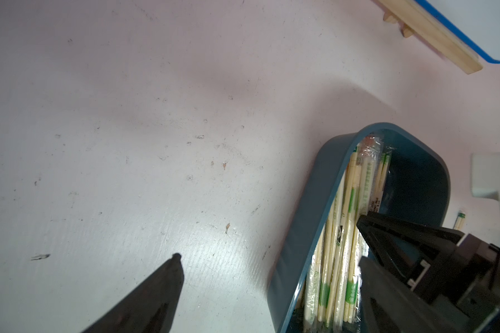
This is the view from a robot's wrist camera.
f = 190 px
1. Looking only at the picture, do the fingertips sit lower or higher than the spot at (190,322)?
Higher.
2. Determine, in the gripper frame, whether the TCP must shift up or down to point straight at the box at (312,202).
Down.
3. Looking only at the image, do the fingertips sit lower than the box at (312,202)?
Yes.
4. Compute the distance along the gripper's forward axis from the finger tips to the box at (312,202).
91 mm.
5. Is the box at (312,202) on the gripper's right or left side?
Right.
